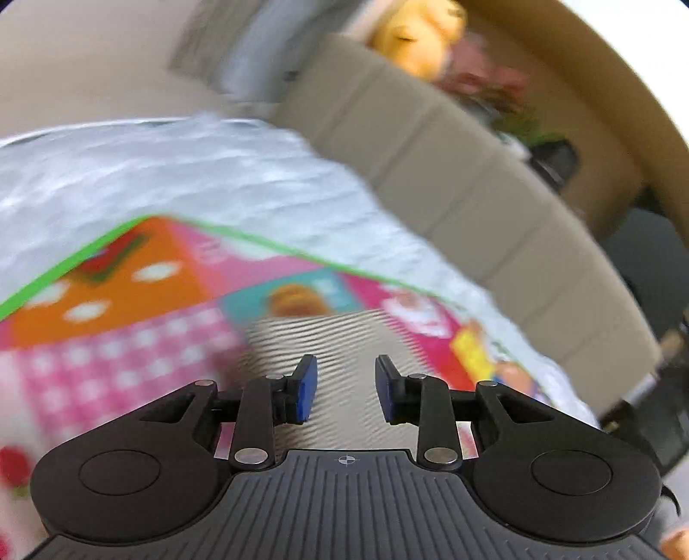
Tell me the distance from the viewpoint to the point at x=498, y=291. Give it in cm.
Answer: About 77.8 cm
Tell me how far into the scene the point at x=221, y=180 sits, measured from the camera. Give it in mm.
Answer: About 427 mm
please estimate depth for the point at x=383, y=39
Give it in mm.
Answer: About 771 mm
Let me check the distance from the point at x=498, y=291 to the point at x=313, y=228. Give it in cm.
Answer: About 54.7 cm
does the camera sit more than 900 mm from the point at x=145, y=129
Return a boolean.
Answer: False
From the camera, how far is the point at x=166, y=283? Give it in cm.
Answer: About 25.0 cm
